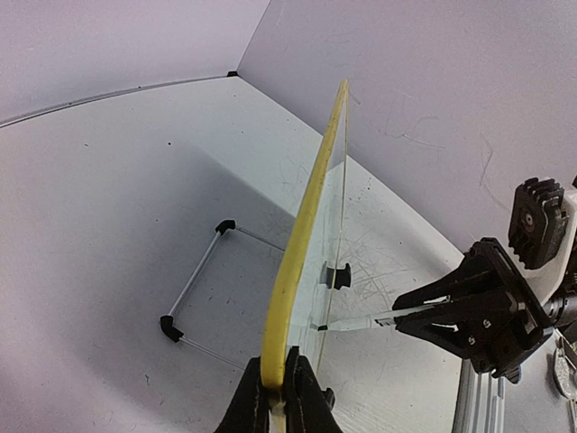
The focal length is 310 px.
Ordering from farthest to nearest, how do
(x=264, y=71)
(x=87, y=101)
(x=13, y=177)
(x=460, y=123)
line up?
(x=264, y=71) > (x=460, y=123) > (x=87, y=101) > (x=13, y=177)

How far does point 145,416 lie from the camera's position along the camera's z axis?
186 millimetres

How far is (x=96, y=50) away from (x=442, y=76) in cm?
64.5

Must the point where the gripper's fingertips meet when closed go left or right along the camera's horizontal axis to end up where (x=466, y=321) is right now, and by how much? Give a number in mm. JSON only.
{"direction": "right", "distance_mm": 130}

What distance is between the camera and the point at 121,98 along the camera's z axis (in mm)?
452

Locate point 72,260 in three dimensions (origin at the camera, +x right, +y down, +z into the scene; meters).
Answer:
(-0.198, 0.047, 0.244)

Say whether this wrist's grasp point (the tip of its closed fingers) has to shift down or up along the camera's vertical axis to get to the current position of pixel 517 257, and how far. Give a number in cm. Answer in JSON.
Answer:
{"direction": "up", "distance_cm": 2.1}

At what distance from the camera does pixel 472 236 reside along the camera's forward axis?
0.620 meters

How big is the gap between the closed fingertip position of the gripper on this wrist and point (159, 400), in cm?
17.6

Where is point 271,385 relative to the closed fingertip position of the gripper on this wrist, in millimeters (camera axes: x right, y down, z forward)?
(-3, -6, -22)

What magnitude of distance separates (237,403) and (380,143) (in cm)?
66.9

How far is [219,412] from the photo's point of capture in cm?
21.5

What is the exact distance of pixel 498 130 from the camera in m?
0.514

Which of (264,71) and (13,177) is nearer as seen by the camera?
(13,177)

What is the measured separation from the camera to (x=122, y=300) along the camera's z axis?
245mm

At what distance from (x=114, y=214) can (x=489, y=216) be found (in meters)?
0.710

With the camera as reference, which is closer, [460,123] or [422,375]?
[422,375]

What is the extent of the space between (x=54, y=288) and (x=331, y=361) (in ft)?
0.925

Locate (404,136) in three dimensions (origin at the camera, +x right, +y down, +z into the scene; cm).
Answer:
(27.0, -16.3, 62.5)

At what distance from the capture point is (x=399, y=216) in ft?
1.920

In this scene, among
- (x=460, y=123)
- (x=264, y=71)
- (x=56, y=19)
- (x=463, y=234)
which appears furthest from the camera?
(x=264, y=71)

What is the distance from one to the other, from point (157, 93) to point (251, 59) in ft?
1.065

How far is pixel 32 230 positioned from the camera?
23.8cm

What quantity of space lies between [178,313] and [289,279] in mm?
220

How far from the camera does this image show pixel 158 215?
33.0 cm

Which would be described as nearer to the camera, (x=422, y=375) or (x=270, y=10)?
(x=422, y=375)

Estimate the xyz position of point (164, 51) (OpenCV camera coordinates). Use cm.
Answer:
(-22.5, -30.7, 51.2)
